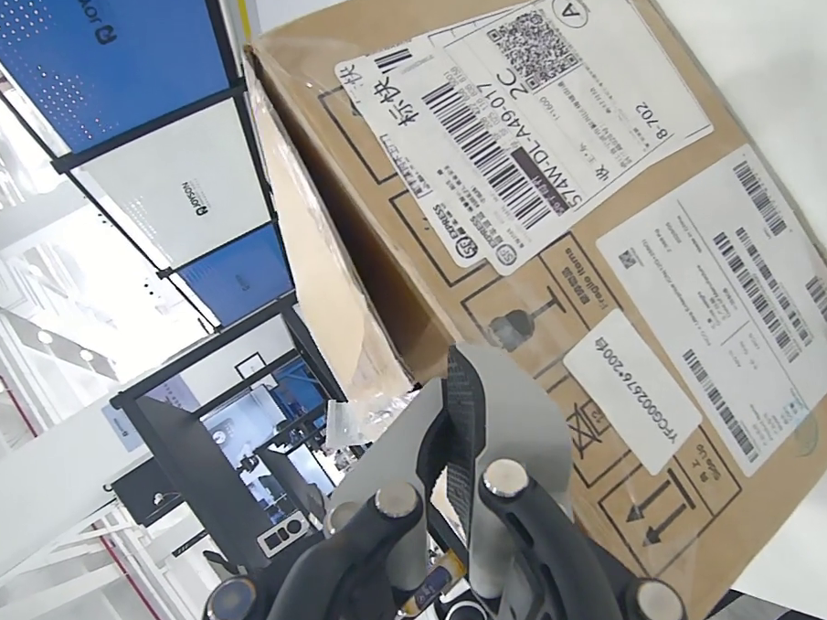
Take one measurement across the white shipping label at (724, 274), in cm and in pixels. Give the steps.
Physical size ≈ 10.4 cm
Edges: (671, 192), (810, 407)
Size in the image = √((810 − 671)² + (407 − 192)²) = 256 px
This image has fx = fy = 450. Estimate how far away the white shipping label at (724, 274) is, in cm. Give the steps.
Distance = focal length × physical size ÷ size in the image = 450 × 10.4 ÷ 256 = 18.3 cm
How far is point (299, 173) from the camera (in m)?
0.140
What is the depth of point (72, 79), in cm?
187.7
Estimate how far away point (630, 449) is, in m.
0.149
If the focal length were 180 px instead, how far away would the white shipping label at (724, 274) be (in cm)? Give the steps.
Distance = focal length × physical size ÷ size in the image = 180 × 10.4 ÷ 256 = 7.3 cm
